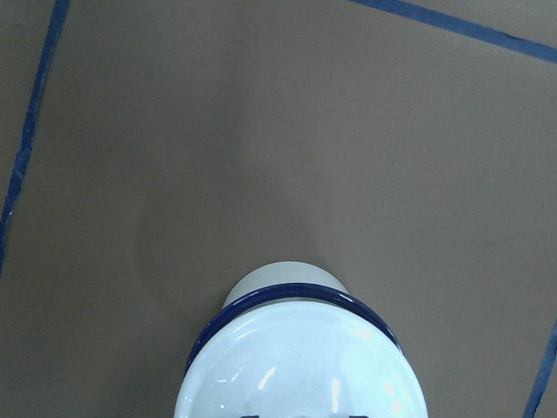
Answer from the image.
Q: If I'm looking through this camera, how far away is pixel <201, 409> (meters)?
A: around 0.173 metres
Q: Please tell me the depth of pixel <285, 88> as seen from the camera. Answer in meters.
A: around 0.292 metres
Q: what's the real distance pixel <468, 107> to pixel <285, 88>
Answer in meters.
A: around 0.126 metres
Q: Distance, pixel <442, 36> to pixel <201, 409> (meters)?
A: around 0.272 metres
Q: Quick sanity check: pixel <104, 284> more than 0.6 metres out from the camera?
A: no
